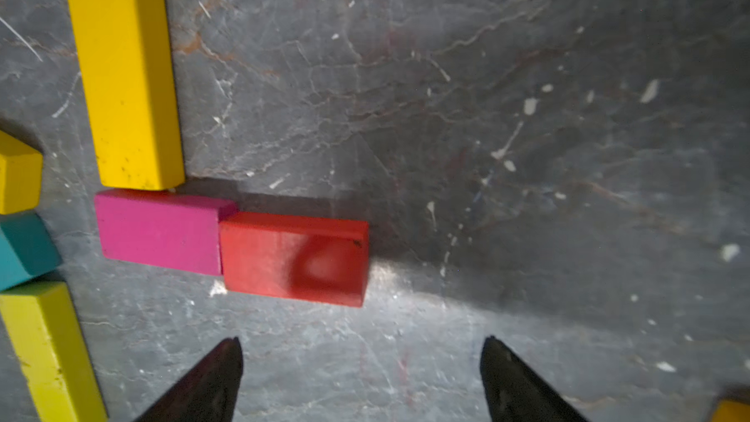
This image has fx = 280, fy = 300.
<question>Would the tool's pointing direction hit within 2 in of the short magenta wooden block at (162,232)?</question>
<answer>No</answer>
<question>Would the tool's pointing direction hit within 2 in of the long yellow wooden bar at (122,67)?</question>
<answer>No</answer>
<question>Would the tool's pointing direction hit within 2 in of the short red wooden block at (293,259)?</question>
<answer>Yes</answer>
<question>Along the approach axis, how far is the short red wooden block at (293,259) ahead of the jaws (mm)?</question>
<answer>25</answer>
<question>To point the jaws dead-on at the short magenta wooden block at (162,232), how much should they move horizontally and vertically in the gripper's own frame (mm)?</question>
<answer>left: 88, then up: 21</answer>
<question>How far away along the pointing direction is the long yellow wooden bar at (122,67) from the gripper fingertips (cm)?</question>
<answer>5</answer>
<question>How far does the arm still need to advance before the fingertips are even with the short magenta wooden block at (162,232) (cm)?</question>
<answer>3</answer>
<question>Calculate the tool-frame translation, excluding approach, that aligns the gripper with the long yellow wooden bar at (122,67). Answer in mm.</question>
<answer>left: 93, then up: 80</answer>
